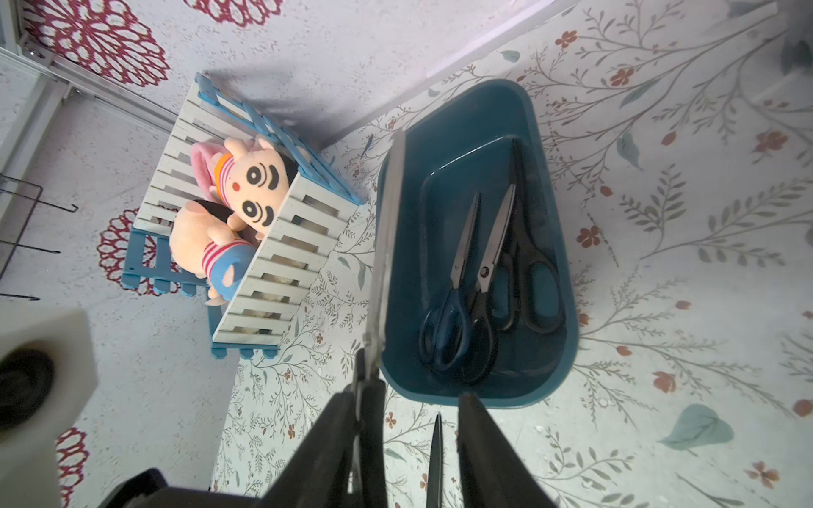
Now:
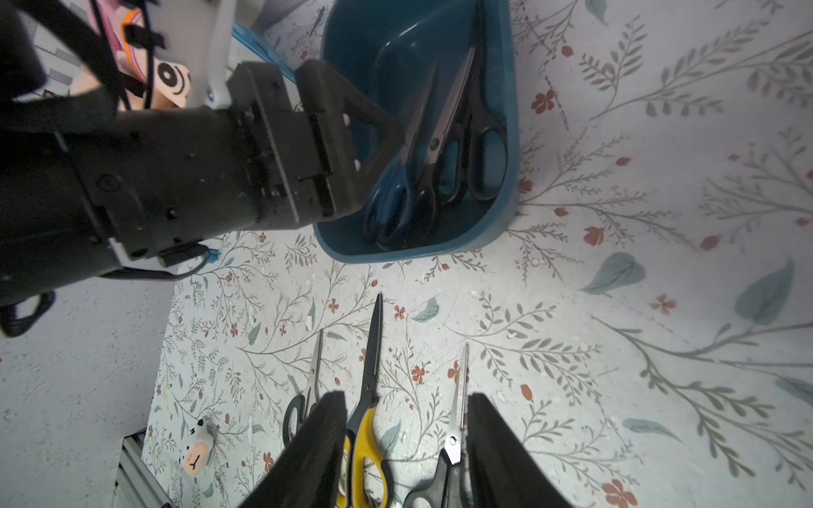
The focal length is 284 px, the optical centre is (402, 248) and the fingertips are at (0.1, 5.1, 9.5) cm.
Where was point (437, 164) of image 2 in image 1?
[489, 291]
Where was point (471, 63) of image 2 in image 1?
[512, 199]
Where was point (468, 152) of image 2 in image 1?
[519, 282]
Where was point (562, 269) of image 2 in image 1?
[634, 415]
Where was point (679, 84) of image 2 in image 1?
[729, 233]
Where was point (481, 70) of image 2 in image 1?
[523, 204]
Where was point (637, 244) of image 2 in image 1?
[716, 397]
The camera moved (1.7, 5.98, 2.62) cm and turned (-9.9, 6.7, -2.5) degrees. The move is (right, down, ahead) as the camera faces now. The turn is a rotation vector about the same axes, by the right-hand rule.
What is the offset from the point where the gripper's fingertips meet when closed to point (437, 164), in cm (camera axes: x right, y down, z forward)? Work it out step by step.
Same point in image 1: (489, 291)
Lens distortion: small, but non-square pixels can throw off triangulation
Depth ≈ 24.2 cm
Right of the camera ≈ 3.0 cm
Down from the camera ≈ -6.7 cm
Offset = (right, down, depth) − fingertips = (3.0, -6.7, 24.2) − (0.1, 5.1, 9.5) = (2.9, -11.8, 14.7) cm
Is that point where the fingertips would close? no
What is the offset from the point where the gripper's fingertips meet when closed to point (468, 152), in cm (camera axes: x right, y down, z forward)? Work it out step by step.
Same point in image 1: (519, 282)
Lens distortion: small, but non-square pixels can throw off triangulation
Depth ≈ 23.4 cm
Right of the camera ≈ 5.4 cm
Down from the camera ≈ -7.4 cm
Offset = (right, down, depth) − fingertips = (5.4, -7.4, 23.4) − (0.1, 5.1, 9.5) = (5.3, -12.5, 13.9) cm
Is that point where the fingertips would close? no
